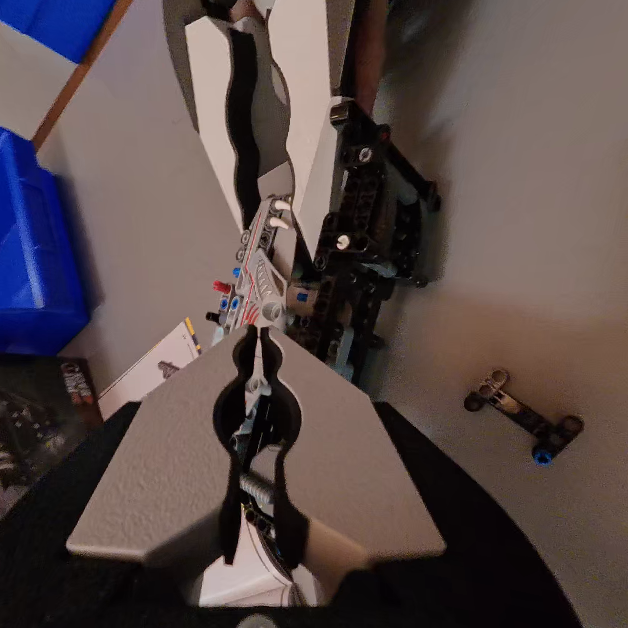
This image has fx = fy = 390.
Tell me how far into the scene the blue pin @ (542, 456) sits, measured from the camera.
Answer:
roughly 166 millimeters
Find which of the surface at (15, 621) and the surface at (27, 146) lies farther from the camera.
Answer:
the surface at (27, 146)
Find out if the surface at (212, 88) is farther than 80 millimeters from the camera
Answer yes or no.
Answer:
yes
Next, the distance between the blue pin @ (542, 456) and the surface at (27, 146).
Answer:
roughly 482 millimeters
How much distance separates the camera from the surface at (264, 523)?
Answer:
roughly 182 millimeters
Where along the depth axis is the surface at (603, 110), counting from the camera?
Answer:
roughly 195 millimeters
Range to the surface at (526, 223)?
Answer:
roughly 199 millimeters
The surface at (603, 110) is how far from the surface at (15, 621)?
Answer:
roughly 250 millimeters
